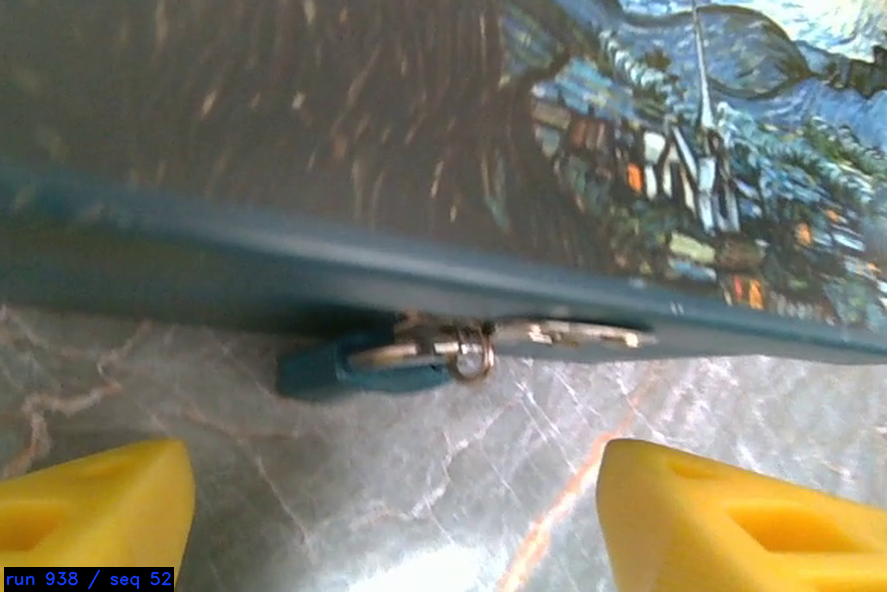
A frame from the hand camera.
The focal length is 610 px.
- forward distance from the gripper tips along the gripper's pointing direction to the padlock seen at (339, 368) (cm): 0.8
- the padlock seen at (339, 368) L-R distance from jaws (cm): 0.9 to the left
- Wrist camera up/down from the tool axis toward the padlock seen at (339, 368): up
